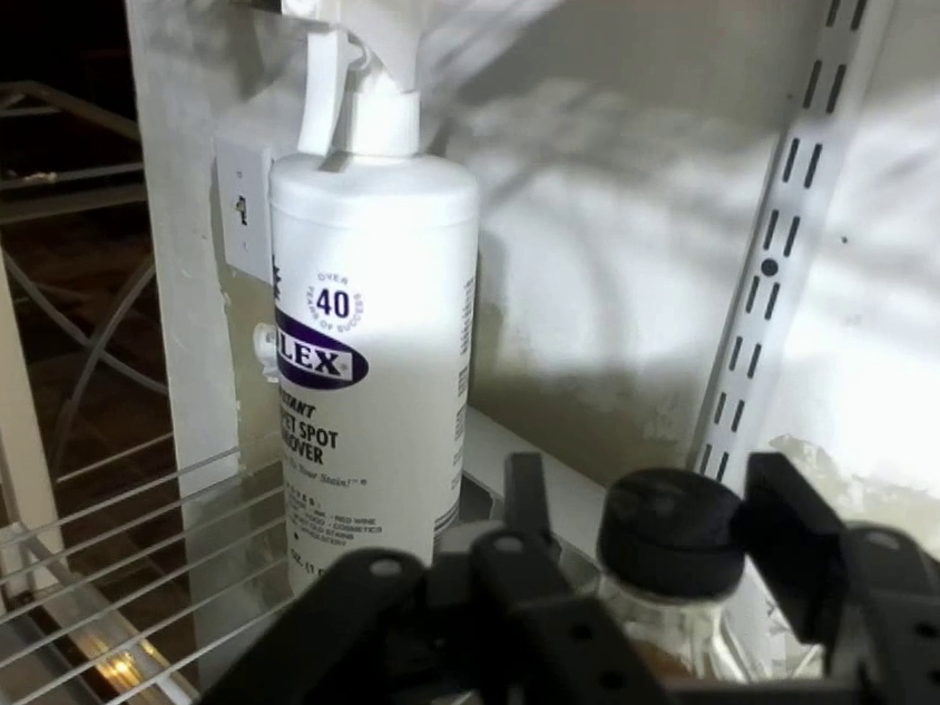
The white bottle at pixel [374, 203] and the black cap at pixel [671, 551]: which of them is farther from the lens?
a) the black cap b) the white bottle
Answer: b) the white bottle
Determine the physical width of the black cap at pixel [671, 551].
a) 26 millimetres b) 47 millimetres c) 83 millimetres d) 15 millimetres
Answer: a) 26 millimetres
